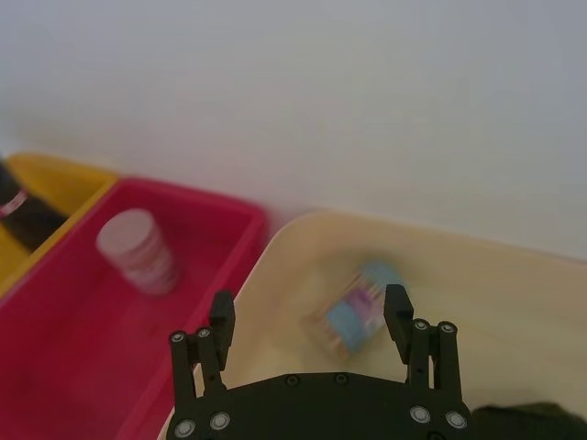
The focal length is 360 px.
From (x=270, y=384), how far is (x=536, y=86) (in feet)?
0.634

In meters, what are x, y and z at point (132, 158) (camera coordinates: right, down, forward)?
(-0.172, -0.065, 0.380)

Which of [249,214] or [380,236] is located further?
[249,214]

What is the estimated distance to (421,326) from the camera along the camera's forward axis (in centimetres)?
14.9

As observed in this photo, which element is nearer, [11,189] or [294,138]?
[294,138]

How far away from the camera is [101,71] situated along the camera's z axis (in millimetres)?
304

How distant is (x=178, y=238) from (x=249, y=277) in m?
0.163

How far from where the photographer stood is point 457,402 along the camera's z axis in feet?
0.337

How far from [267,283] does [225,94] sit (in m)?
0.153

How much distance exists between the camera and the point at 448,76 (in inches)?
7.79

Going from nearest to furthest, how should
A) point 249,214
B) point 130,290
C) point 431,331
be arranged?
point 431,331
point 249,214
point 130,290

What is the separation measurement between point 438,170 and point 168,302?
0.276 meters

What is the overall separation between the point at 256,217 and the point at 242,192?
0.035 m

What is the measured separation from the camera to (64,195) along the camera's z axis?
17.67 inches

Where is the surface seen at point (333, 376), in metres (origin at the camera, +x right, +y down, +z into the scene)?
(0.012, 0.050, 0.114)

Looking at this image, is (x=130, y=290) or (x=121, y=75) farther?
(x=130, y=290)

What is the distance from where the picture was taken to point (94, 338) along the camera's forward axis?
0.338m

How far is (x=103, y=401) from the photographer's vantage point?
30.0cm

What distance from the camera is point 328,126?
0.834 ft

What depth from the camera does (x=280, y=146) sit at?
11.30 inches

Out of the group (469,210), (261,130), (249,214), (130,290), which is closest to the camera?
(469,210)

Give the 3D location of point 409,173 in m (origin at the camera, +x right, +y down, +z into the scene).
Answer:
(0.082, -0.033, 0.258)

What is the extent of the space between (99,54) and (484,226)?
13.05 inches
